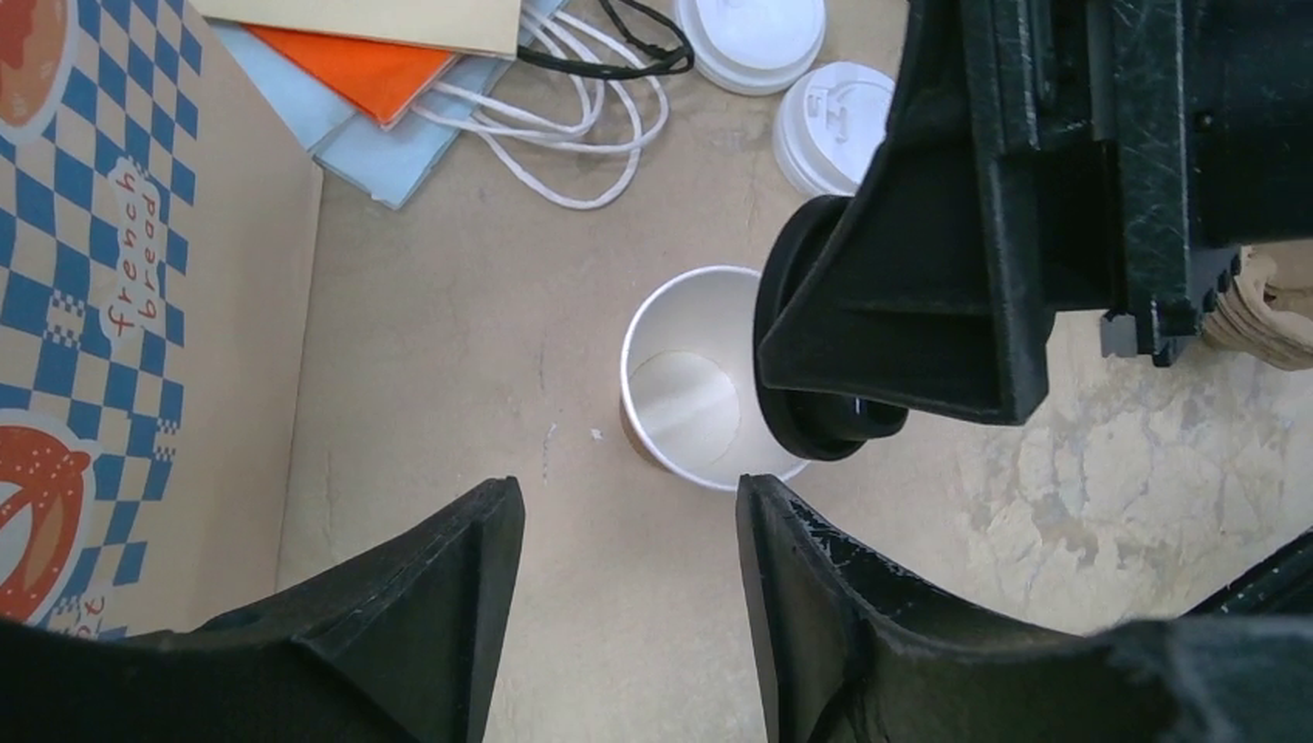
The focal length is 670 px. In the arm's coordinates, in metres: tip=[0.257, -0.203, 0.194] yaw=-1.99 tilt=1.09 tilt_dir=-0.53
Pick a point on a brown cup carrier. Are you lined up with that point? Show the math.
Brown cup carrier: pixel (1261, 324)
Going straight down, the gripper lands at: (569, 521)
Error right in the image: about 0.365 m
Error up in the image: about 0.106 m
Image right, in the arm's axes = (cos(yaw), sin(yaw)) = (cos(-1.99), sin(-1.99)) = (-0.407, -0.913)
Image up, in the arm's axes = (-sin(yaw), cos(yaw)) = (0.913, -0.407)
Move = error right * image right + error up * image up = 0.365 * (-0.407, -0.913) + 0.106 * (0.913, -0.407) = (-0.052, -0.376) m
New position = tip + move = (0.257, -0.203) + (-0.052, -0.376) = (0.205, -0.579) m
Length of the move = sqrt((-0.052)^2 + (-0.376)^2) = 0.380 m
Lined up (within 0.02 m)? 0.380 >= 0.02, so no
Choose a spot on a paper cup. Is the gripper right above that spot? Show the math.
Paper cup: pixel (686, 355)
Going straight down, the gripper lands at: (569, 521)
Error right in the image: about 0.057 m
Error up in the image: about 0.086 m
Image right, in the arm's axes = (cos(yaw), sin(yaw)) = (cos(-1.99), sin(-1.99)) = (-0.407, -0.913)
Image up, in the arm's axes = (-sin(yaw), cos(yaw)) = (0.913, -0.407)
Move = error right * image right + error up * image up = 0.057 * (-0.407, -0.913) + 0.086 * (0.913, -0.407) = (0.055, -0.087) m
New position = tip + move = (0.257, -0.203) + (0.055, -0.087) = (0.312, -0.290) m
Length of the move = sqrt(0.055^2 + (-0.087)^2) = 0.103 m
Lined up (within 0.02 m)? 0.103 >= 0.02, so no
